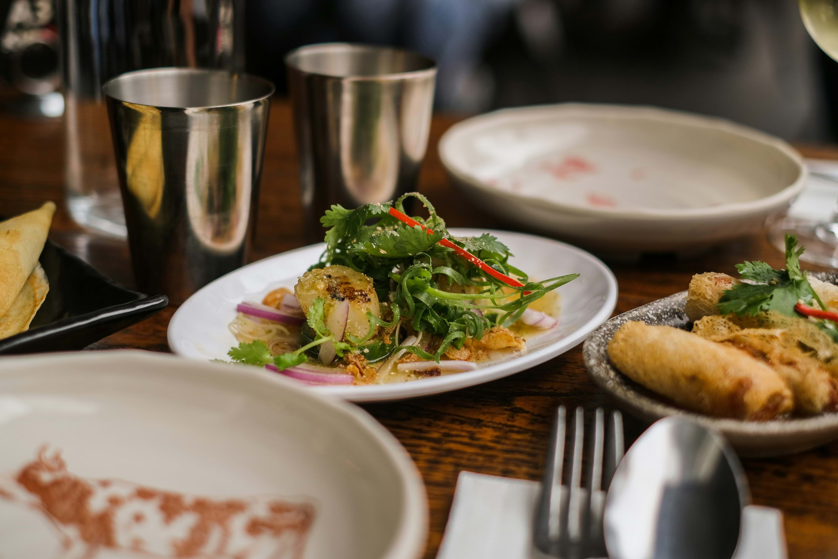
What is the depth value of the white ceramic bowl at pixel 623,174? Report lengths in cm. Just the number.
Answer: 73.3
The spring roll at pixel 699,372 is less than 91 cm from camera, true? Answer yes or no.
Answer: yes
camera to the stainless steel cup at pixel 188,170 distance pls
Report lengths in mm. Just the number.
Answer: 512
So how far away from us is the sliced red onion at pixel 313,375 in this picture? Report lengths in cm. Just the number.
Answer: 45.1
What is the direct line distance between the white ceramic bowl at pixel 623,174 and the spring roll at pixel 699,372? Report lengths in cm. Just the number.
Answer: 33.6
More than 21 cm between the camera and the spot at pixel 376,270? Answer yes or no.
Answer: yes
